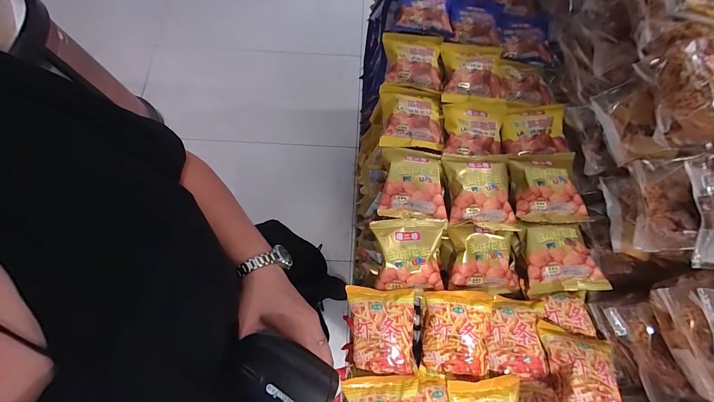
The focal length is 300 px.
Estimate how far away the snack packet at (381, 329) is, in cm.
32.2
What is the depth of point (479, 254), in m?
0.35
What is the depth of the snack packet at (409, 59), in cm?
41.0
